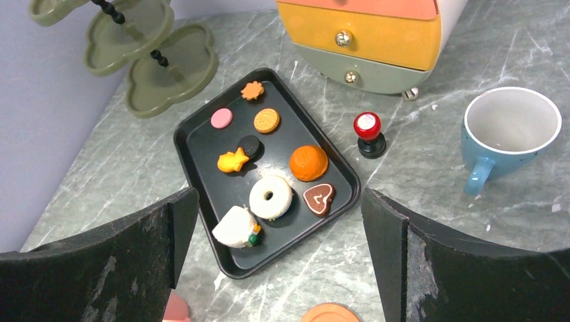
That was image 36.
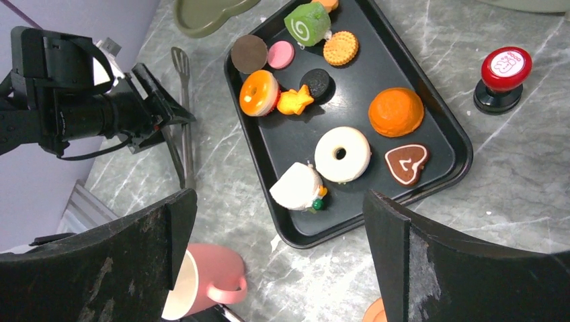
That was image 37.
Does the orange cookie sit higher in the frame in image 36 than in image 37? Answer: no
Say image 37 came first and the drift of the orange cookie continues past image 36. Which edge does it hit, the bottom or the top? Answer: the bottom
